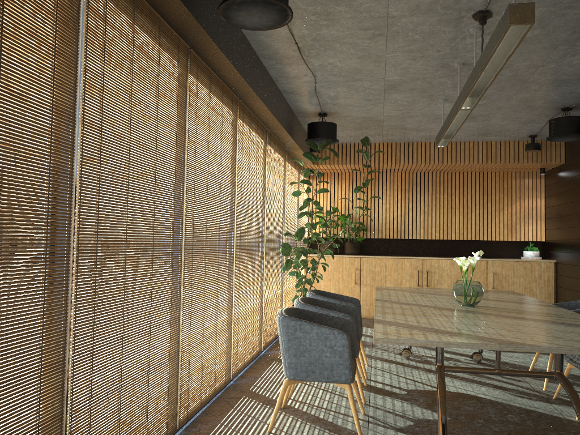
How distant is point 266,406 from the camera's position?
462 cm

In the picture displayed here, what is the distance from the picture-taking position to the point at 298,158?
27.7 feet

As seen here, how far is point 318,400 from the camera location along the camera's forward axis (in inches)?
191

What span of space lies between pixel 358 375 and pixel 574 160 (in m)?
6.35

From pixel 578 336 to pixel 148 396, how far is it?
2.92 m

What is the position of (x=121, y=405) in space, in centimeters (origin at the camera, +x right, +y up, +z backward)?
(-102, -114, -304)

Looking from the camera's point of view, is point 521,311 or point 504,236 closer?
point 521,311

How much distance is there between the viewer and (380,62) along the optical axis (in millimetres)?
5462

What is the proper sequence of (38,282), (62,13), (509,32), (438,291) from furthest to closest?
(438,291) > (509,32) > (62,13) > (38,282)

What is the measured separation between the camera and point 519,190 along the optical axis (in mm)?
10387

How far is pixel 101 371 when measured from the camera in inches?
111

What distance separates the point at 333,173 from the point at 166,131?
25.1 ft

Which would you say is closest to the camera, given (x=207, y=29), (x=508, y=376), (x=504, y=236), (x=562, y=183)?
(x=207, y=29)

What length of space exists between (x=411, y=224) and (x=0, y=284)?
946 cm

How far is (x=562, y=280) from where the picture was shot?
929cm

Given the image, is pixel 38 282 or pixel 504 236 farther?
pixel 504 236

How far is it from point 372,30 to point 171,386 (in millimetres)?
3547

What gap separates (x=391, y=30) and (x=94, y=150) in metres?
3.10

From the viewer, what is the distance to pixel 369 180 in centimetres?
838

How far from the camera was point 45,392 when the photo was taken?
2343 mm

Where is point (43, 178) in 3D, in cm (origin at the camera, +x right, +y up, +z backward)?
(-114, 18, -231)

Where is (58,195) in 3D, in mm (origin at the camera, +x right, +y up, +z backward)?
(-1115, 105, -2421)

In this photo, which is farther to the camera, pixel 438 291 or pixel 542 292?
pixel 542 292
